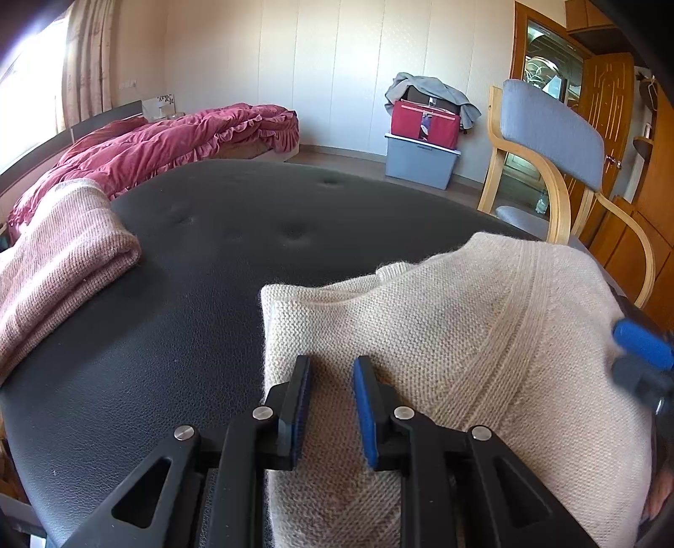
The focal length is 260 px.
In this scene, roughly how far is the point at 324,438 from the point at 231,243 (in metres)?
0.175

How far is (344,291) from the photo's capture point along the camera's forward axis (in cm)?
14.2

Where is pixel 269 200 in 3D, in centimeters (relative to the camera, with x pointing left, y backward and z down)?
(7.0, -26.8, -10.2)

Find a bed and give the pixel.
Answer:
[177, 139]

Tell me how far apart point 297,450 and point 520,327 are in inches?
5.15

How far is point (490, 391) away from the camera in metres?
0.097

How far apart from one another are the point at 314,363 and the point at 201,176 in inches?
14.40

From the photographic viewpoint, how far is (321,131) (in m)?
2.051

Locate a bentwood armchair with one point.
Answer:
(548, 139)

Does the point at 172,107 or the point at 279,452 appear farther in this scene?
the point at 172,107

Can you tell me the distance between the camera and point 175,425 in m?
0.099

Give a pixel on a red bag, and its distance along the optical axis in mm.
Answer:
(426, 122), 1426 mm

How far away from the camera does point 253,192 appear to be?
28.7 cm

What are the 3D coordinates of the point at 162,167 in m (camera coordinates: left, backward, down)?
(0.572, -0.658, -0.423)

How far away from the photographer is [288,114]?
1417mm

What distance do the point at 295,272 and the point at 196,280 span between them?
0.243 ft

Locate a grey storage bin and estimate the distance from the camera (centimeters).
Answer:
[421,162], 166.3 centimeters

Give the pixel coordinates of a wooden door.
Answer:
(607,110)

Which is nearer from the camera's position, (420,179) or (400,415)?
(400,415)

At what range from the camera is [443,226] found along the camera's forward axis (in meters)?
0.252

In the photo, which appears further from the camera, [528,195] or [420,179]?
[528,195]

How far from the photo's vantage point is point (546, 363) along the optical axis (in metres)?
0.100

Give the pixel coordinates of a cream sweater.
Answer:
(464,337)
